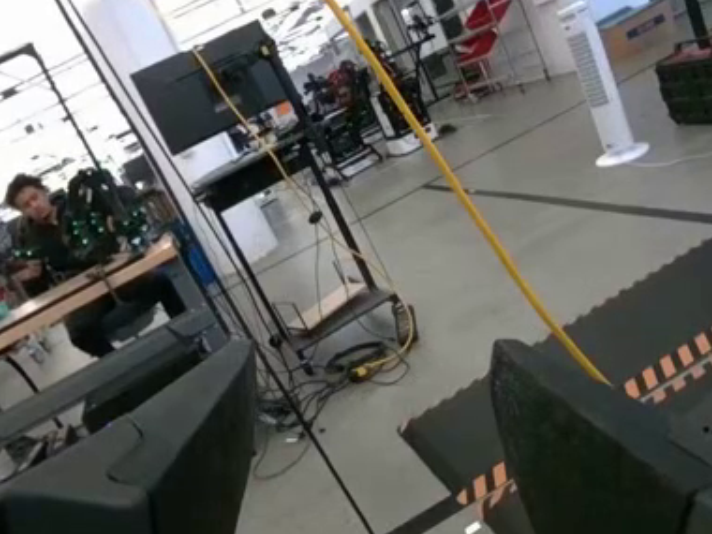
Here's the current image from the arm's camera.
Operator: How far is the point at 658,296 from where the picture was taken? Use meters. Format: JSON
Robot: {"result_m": 1.890}
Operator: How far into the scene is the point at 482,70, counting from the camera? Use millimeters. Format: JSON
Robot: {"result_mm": 5882}
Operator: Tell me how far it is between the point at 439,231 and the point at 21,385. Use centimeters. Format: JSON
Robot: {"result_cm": 240.1}
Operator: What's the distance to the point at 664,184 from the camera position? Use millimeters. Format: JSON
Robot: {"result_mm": 2882}
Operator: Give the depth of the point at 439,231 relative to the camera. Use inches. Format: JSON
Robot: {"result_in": 145.3}
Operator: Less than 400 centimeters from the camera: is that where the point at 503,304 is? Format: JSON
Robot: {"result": true}
